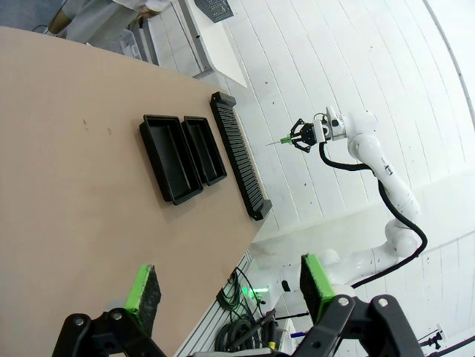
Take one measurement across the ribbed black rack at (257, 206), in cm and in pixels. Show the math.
Real span ≈ 47.1 cm
Edges: (218, 92), (263, 218)
Span in pixels = √((263 − 218)² + (218 − 92)²) = 134 px
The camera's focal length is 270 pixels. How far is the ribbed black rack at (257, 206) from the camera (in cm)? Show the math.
Distance from the camera = focal length × real span / span in pixels = 270 × 47.1 / 134 = 94.9 cm
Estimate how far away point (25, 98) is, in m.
0.275
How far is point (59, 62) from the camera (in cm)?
34.3
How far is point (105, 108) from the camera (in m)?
0.433
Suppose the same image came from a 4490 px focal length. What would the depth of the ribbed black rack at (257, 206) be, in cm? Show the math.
Distance from the camera = focal length × real span / span in pixels = 4490 × 47.1 / 134 = 1578.2 cm
